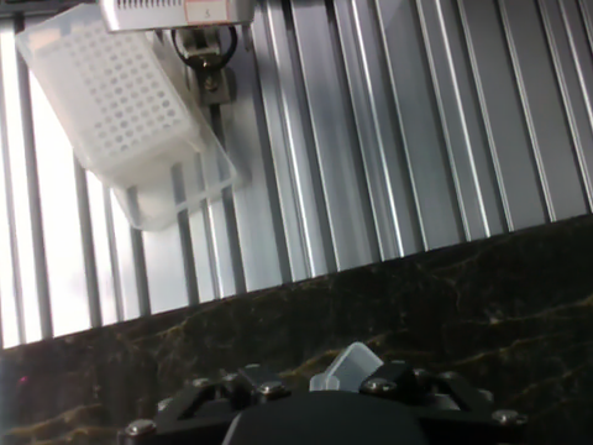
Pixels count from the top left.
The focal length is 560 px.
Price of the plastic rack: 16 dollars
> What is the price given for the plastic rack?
The price given for the plastic rack is 16 dollars.
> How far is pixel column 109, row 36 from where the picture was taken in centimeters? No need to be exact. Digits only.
45
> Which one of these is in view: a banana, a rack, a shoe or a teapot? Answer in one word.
Rack
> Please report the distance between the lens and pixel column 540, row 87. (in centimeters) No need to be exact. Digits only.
50
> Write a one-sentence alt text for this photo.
A translucent white plastic rack with rows of holes sits on a grooved silver metal surface beside a dark marbled one, with a black gripper at the bottom edge.
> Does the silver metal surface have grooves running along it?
Yes, the silver metal surface has long grooves running along it.
